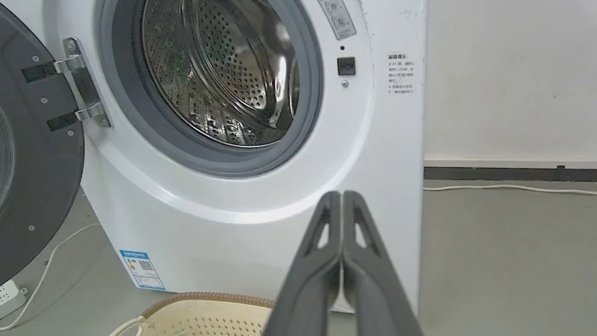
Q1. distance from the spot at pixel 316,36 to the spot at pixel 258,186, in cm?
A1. roughly 25.2 centimetres

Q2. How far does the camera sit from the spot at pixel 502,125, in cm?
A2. Roughly 90.4 centimetres from the viewpoint.

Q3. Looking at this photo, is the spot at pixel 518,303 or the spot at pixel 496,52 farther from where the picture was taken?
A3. The spot at pixel 496,52 is the more distant one.

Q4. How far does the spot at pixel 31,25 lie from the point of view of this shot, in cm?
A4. Estimated at 53.8 centimetres.

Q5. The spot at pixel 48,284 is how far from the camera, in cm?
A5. Roughly 93.0 centimetres.

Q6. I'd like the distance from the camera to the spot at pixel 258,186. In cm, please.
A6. 57.8 centimetres or so.

